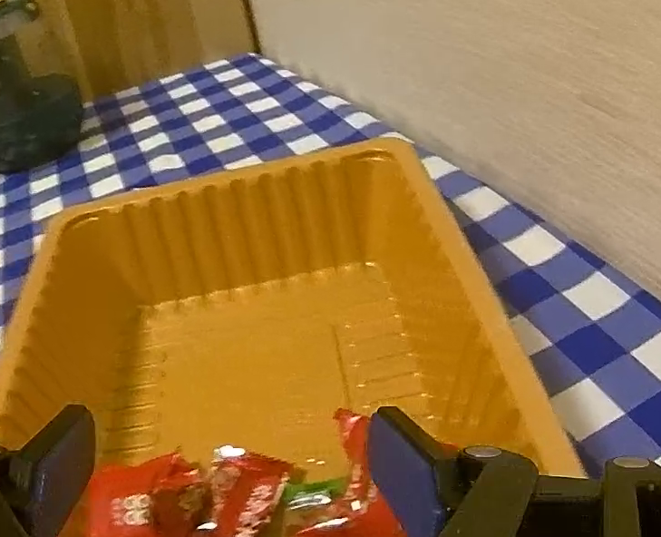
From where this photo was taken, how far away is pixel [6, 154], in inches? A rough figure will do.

23 in

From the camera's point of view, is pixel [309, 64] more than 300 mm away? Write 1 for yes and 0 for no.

1

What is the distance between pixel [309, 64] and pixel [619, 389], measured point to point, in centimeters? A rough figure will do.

48 cm

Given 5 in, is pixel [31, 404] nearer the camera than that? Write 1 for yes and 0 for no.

0

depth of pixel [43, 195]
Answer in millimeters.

562 mm

